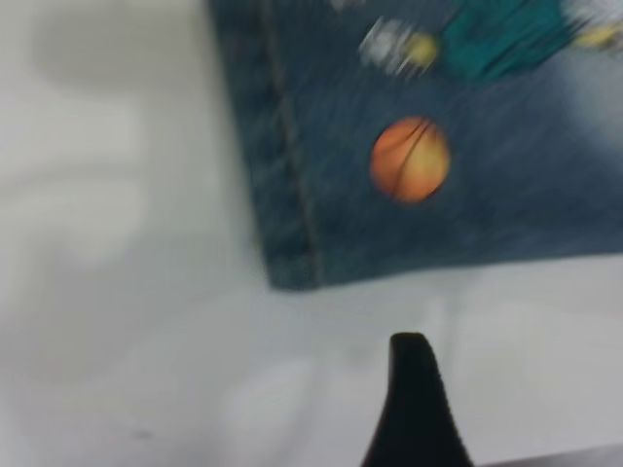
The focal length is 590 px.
Operator: At which pixel can you see a basketball, and how far away, in cm? Write 'skip' for anything that's not in the picture.
Robot: (410, 160), 20.2 cm
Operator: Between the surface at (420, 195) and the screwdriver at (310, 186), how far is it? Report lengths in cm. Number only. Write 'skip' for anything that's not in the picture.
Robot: skip
